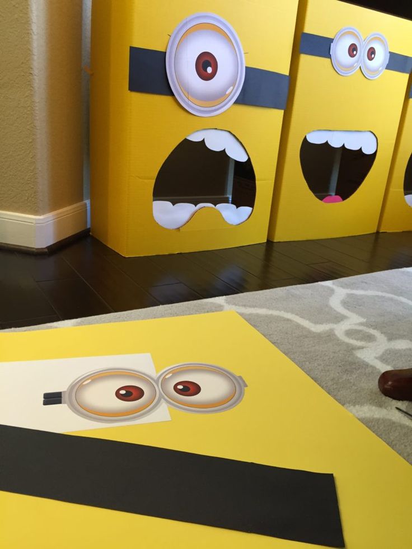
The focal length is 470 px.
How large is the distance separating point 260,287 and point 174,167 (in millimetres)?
774

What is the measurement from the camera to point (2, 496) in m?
0.44

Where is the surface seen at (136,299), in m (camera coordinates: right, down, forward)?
(-0.15, 0.06, 1.05)

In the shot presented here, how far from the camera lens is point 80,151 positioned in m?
1.45

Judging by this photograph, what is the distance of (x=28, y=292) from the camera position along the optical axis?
3.43ft

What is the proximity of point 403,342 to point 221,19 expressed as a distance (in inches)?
36.8

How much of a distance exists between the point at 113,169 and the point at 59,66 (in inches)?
12.1

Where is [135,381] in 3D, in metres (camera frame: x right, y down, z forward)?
(-0.10, 0.15, 0.65)

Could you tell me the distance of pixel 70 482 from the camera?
0.46m

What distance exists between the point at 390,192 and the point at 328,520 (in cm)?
163

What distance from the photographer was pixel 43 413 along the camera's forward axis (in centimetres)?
56

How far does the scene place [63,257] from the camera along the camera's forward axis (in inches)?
51.4

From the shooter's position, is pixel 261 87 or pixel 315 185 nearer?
pixel 261 87

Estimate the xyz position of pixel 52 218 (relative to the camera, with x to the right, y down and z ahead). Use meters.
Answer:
(-0.43, -0.16, 1.34)

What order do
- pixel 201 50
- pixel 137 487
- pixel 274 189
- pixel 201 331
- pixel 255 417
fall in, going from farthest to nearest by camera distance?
pixel 274 189, pixel 201 50, pixel 201 331, pixel 255 417, pixel 137 487

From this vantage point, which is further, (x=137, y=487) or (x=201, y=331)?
(x=201, y=331)

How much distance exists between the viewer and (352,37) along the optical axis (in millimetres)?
1507

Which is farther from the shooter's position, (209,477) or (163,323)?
(163,323)

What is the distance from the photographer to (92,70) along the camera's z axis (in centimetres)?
135

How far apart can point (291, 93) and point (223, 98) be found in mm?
292

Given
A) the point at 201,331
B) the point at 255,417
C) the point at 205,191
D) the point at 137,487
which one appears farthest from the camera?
the point at 205,191

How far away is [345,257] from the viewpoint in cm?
153

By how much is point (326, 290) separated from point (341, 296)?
1.8 inches
